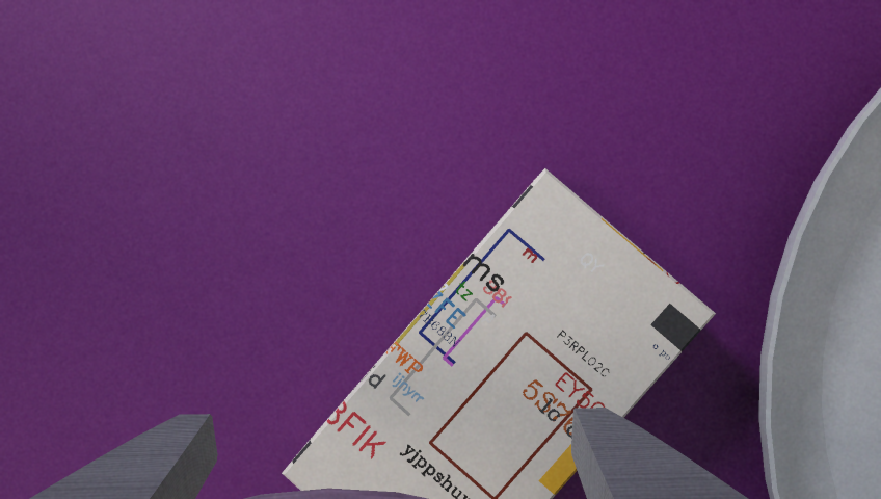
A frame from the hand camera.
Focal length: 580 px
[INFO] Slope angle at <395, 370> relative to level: 0 deg
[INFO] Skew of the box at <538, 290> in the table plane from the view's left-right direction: 49 deg
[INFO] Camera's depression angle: 87 deg
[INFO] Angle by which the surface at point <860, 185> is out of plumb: 72 deg
